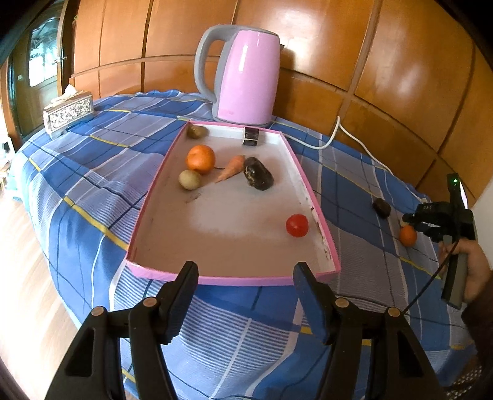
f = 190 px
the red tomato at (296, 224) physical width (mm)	25
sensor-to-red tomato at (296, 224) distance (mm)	196
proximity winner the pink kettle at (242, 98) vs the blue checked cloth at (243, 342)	blue checked cloth
